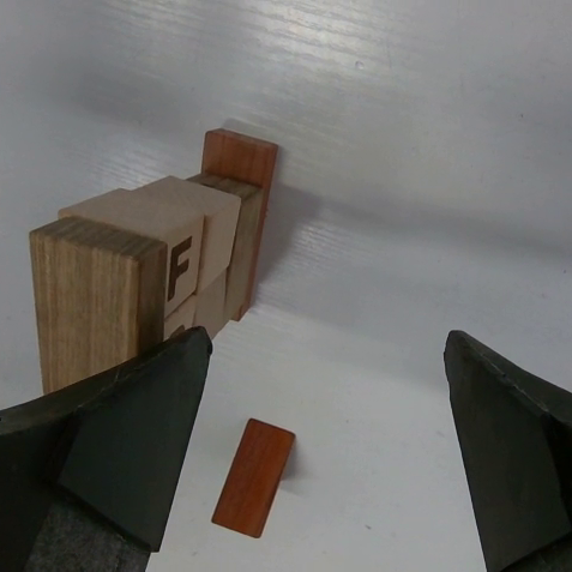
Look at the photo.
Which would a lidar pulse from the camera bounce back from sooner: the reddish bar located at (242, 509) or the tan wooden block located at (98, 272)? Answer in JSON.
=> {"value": "the tan wooden block"}
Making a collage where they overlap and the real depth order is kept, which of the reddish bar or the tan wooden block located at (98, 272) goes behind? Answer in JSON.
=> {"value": "the reddish bar"}
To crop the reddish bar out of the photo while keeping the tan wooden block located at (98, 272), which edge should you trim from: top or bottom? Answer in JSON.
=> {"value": "bottom"}
